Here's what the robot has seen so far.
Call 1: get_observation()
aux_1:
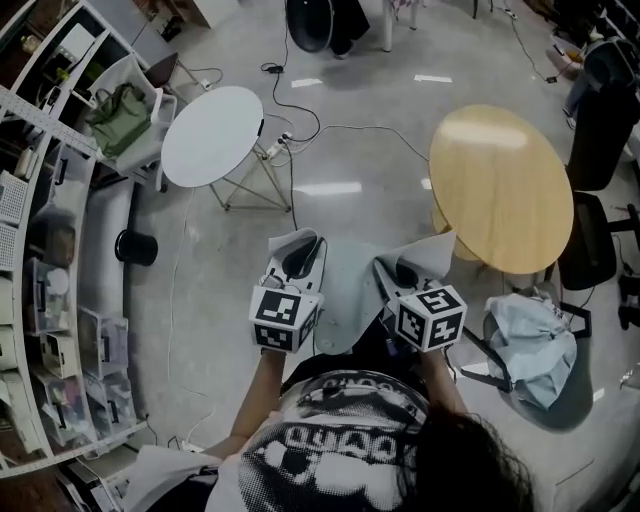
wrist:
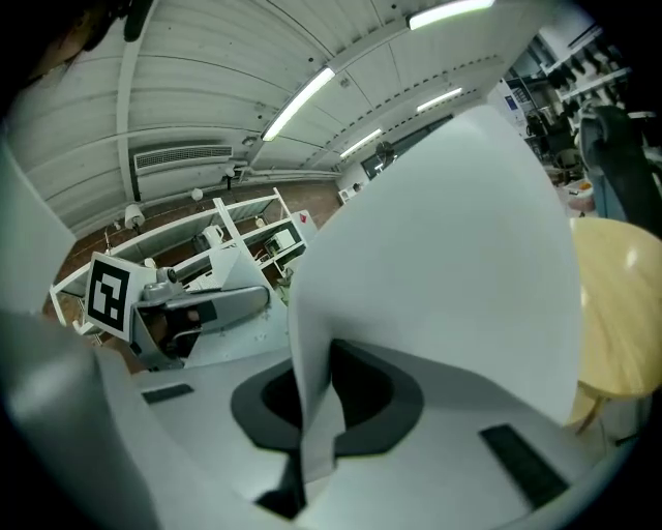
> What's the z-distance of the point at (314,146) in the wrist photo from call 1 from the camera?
3.17 m
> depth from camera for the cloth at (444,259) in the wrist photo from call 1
0.07 m
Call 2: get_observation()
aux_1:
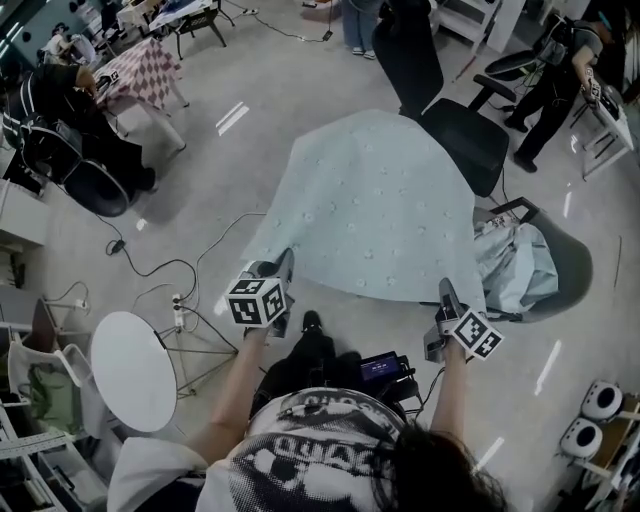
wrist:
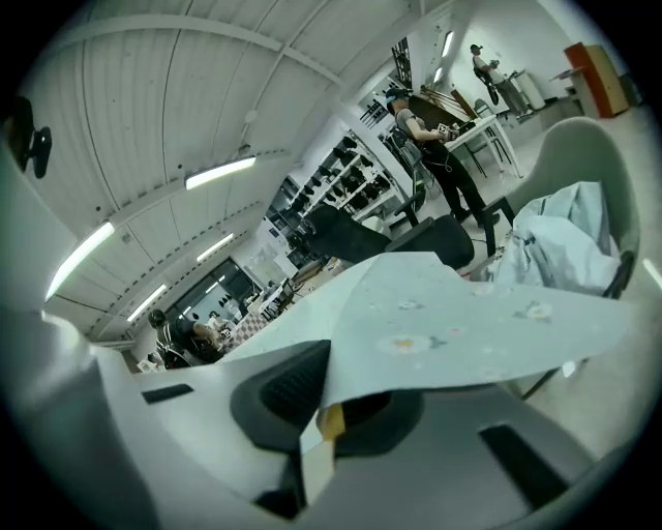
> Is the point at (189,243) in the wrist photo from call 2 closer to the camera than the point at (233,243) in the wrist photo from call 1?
no
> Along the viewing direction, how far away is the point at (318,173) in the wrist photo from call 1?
3.98 m
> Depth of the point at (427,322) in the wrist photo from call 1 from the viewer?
0.07 m
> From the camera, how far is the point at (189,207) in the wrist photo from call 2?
2.16 m
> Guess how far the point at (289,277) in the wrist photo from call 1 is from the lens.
1.92 m
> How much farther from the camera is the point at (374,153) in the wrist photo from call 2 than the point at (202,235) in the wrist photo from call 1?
1.10 m
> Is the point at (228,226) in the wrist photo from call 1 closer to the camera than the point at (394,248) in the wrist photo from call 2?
no
